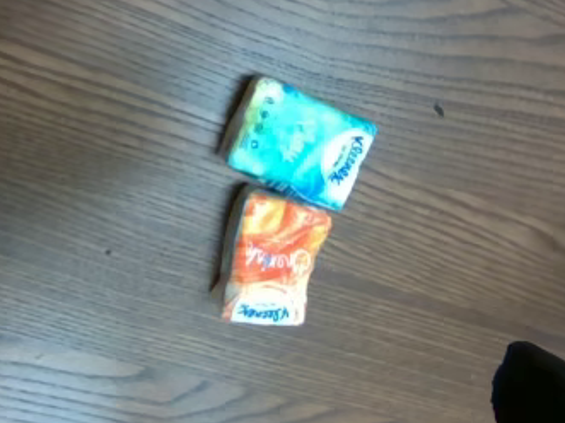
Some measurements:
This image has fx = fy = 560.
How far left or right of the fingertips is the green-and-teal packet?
37 mm to the right to line up with the green-and-teal packet.
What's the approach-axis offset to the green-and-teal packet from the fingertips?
About 206 mm along the axis.
